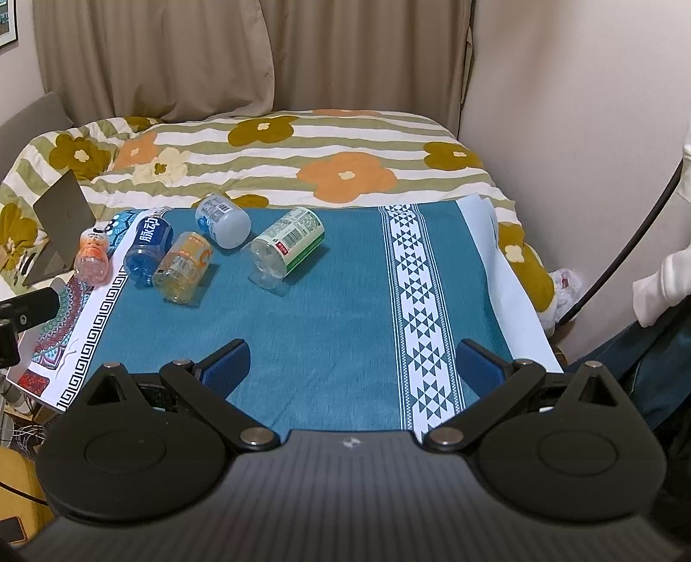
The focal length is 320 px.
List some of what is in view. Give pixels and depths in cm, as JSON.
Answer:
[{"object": "table", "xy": [508, 277], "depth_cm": 35.4}, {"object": "pink cup", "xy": [92, 255], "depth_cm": 36.1}]

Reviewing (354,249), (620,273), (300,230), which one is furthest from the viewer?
(620,273)

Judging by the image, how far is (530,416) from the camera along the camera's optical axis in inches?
2.26

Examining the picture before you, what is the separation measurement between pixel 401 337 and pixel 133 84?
5.536ft

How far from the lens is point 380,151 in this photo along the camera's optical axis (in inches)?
40.73

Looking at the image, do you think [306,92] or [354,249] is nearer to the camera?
[354,249]

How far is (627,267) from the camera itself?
1.810 ft

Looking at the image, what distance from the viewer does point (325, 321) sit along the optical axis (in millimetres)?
374

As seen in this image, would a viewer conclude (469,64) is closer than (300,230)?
No

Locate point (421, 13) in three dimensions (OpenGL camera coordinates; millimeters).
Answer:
(317, 1132, -1068)

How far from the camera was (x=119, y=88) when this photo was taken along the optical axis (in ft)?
3.63

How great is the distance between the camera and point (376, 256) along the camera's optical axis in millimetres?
451

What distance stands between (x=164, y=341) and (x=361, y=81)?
140.0 cm

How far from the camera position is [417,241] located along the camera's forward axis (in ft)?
1.56

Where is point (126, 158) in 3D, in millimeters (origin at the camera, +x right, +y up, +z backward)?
(-923, 455, -1041)

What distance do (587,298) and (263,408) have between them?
611 mm

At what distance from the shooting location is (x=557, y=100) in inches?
27.72

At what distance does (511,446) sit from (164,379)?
0.285 ft
